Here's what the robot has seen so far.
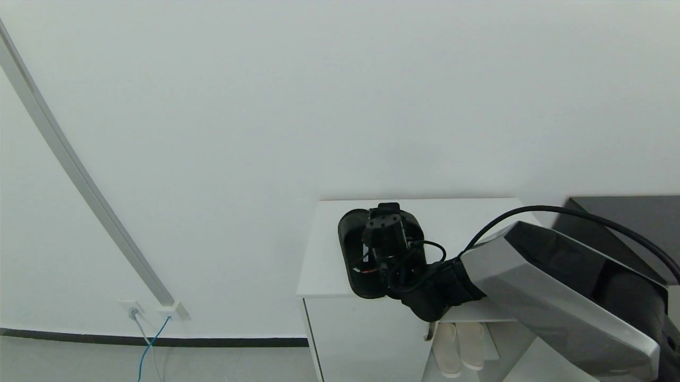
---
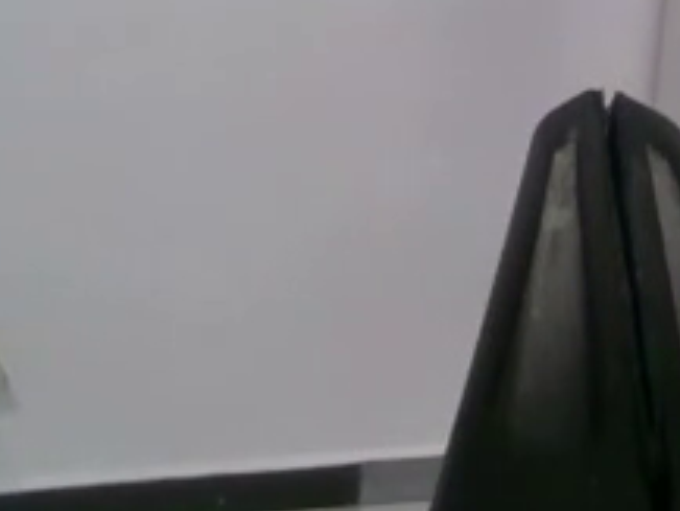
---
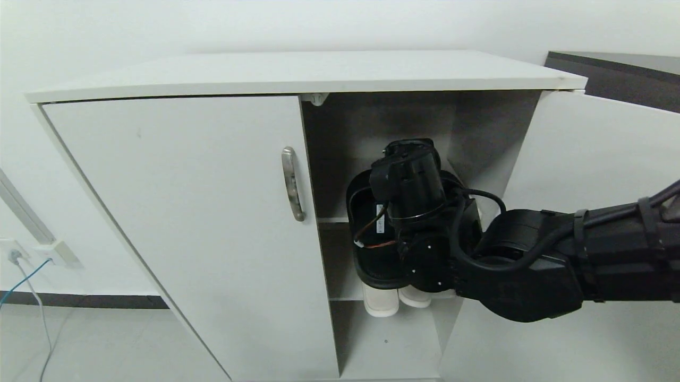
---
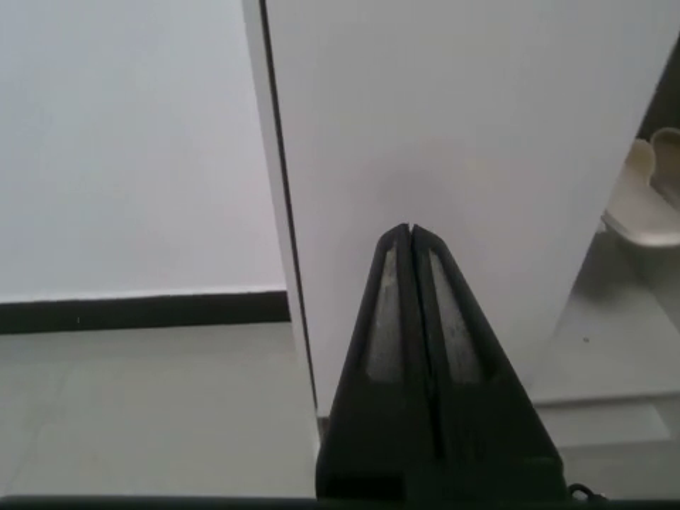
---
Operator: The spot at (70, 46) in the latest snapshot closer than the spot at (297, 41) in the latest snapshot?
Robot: No.
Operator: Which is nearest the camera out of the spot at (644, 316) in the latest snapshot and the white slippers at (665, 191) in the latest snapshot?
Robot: The white slippers at (665, 191) in the latest snapshot.
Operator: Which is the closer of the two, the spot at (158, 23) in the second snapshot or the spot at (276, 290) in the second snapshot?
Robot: The spot at (158, 23) in the second snapshot.
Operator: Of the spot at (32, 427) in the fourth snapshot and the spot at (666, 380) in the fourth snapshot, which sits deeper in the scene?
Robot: The spot at (32, 427) in the fourth snapshot.
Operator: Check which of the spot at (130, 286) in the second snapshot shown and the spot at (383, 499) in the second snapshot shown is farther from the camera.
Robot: The spot at (383, 499) in the second snapshot shown.
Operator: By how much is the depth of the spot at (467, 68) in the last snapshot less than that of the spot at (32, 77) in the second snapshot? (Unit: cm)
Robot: 44.6 centimeters.
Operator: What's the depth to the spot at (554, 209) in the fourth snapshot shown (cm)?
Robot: 34.0 centimeters.
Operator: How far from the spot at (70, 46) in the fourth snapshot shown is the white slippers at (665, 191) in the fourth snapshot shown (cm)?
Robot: 65.4 centimeters.
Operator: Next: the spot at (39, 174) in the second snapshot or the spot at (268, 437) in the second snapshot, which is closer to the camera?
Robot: The spot at (39, 174) in the second snapshot.
